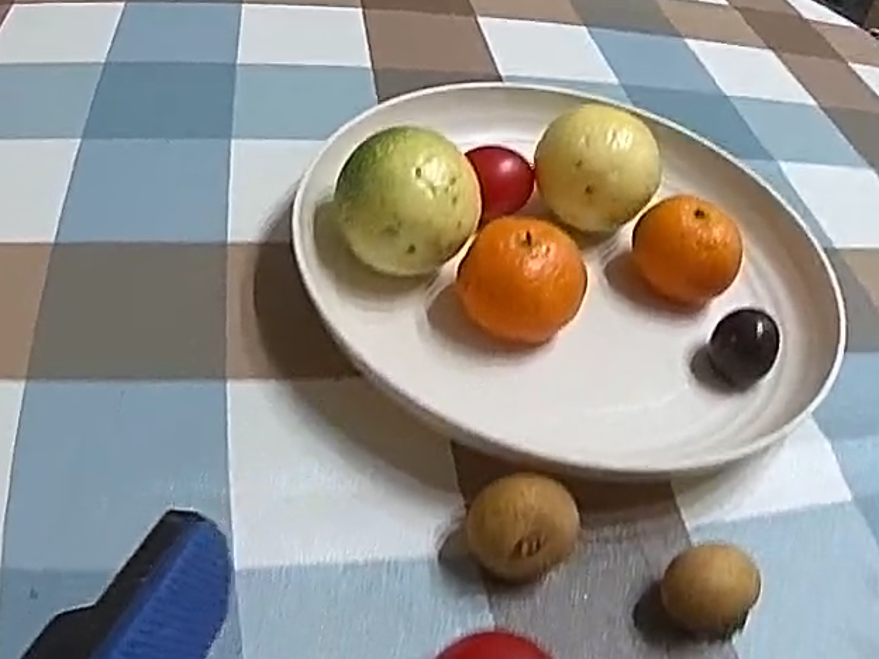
If the yellow fruit at <592, 162> were pushed a little toward the left edge of the frame, would it get farther from the centre?
Answer: No.
Which half of the photo would a careless crop have to discard to lose the yellow fruit at <592, 162>, left or right?
Answer: Right.
